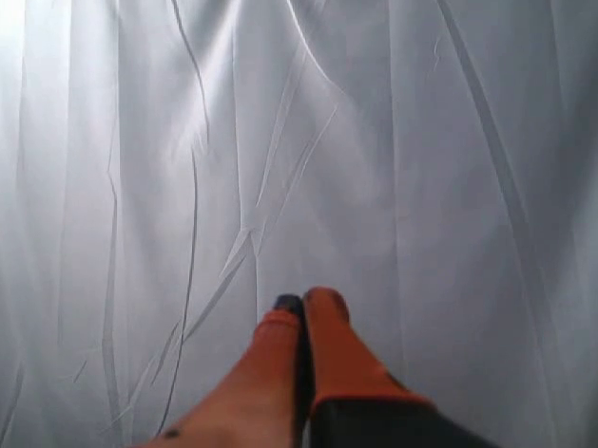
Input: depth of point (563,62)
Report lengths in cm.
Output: Depth: 69.3 cm.
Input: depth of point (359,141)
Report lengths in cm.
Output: Depth: 77.8 cm.
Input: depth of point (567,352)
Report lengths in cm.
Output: Depth: 70.0 cm.
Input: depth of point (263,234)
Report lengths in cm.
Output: Depth: 83.5 cm.
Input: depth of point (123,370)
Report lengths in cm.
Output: Depth: 90.8 cm.
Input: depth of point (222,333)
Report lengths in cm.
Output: Depth: 86.0 cm.
